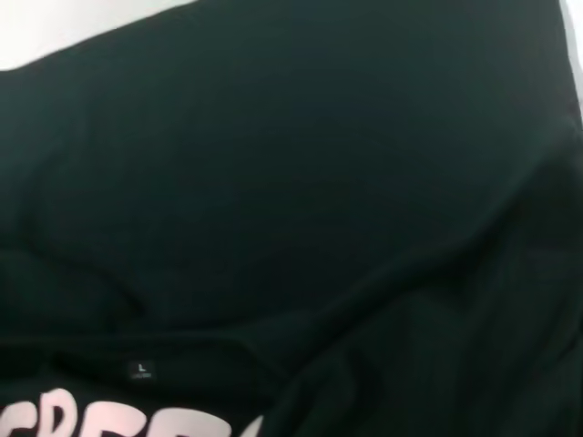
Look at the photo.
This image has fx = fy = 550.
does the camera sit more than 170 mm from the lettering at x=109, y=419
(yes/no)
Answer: Yes.
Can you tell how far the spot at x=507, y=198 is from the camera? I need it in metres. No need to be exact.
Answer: 0.26 m.
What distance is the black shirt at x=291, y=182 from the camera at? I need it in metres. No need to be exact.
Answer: 0.33 m.
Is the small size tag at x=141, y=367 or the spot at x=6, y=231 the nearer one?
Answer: The small size tag at x=141, y=367.
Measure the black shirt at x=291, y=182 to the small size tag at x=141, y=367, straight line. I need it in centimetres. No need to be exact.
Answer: 13 cm.
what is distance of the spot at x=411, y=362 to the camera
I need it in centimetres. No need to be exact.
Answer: 24 cm.
